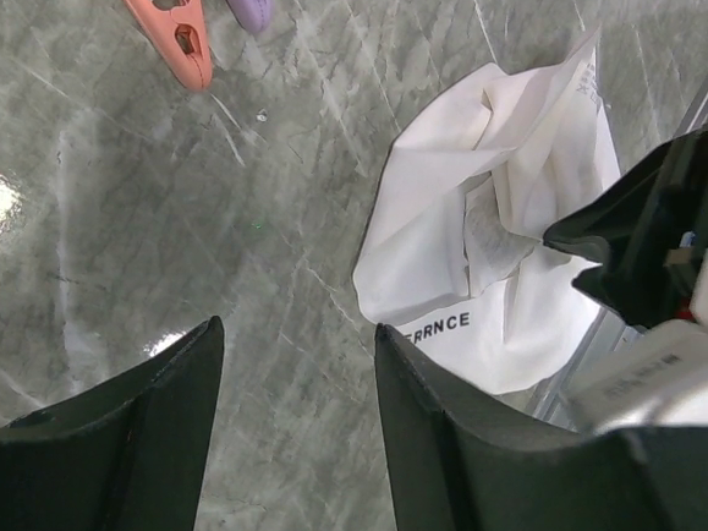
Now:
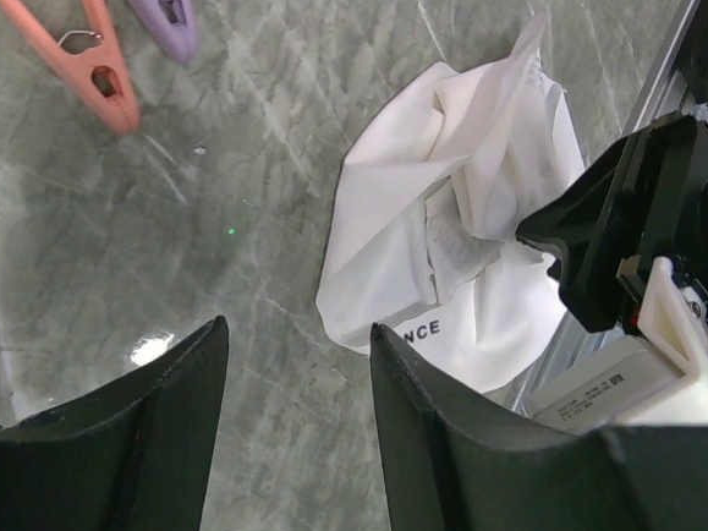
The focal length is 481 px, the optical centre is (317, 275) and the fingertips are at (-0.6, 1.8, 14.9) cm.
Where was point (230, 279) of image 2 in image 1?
[275, 244]
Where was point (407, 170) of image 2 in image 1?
[453, 158]
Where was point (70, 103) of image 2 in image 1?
[150, 58]
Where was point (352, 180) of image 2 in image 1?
[399, 162]
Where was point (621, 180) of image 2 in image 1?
[668, 177]
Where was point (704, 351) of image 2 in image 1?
out of view
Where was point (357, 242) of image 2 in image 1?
[399, 222]
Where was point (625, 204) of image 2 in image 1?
[672, 200]
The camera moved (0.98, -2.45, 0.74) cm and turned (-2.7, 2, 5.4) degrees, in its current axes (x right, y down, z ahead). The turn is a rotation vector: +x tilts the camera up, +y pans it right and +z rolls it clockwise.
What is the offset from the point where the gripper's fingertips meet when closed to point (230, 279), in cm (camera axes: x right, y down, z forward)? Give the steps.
In image 1: (275, 244)
Lens distortion: small
Without the rotation = (275, 244) rotated by (2.7, -2, -5.4) degrees = (254, 226)
Shift in y = 226 − 279 = -53 px
Pixels from centre = 226 − 275 = -49 px
Depth = (focal length × move down − pixels from centre × move ahead) / shift = (481 × (-2.45) − (-49) × 0.74) / (-53) = (-1178.45 − (-36.26)) / (-53) = -1142.19 / (-53) = 21.6 cm
Right of the camera = (x − centre x) × depth / focal length = (230 − 317) × 21.6 / 481 = -3.9 cm
Down from the camera = (y − centre y) × depth / focal length = (279 − 275) × 21.6 / 481 = 0.2 cm
Offset = (right, down, depth) − fingertips = (-3.9, 0.2, 21.6) − (-0.6, 1.8, 14.9) = (-3.3, -1.6, 6.7) cm
Between the fingers? no
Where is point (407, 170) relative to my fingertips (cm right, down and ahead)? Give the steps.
In image 1: (453, 158)
Lens distortion: small
Without the rotation = (453, 158) rotated by (2.7, -2, -5.4) degrees = (424, 123)
Shift in y = 123 − 170 = -47 px
Pixels from centre = 123 − 275 = -152 px
Depth = (focal length × move down − pixels from centre × move ahead) / shift = (481 × (-2.45) − (-152) × 0.74) / (-47) = (-1178.45 − (-112.48)) / (-47) = -1065.97 / (-47) = 22.7 cm
Right of the camera = (x − centre x) × depth / focal length = (407 − 317) × 22.7 / 481 = 4.2 cm
Down from the camera = (y − centre y) × depth / focal length = (170 − 275) × 22.7 / 481 = -5.0 cm
Offset = (right, down, depth) − fingertips = (4.2, -5.0, 22.7) − (-0.6, 1.8, 14.9) = (4.8, -6.8, 7.8) cm
Between the fingers? no
